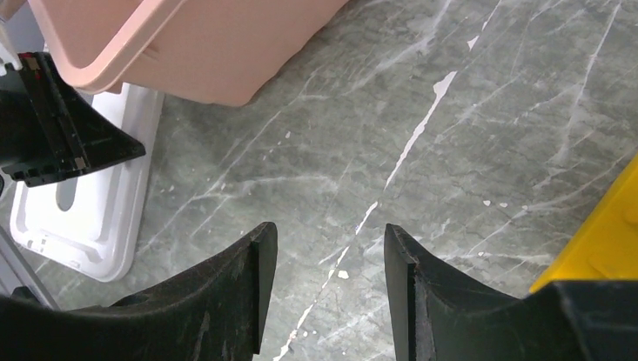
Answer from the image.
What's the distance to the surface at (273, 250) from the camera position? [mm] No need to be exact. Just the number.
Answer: 155
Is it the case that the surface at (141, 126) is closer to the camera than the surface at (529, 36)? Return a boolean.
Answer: false
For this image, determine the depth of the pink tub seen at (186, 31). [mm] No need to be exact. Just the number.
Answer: 239
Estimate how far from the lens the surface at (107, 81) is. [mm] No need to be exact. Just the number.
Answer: 230
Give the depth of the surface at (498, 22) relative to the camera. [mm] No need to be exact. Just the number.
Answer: 262
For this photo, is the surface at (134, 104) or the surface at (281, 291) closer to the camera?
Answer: surface at (281, 291)
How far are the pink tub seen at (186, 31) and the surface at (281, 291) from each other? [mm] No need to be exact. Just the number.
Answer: 210
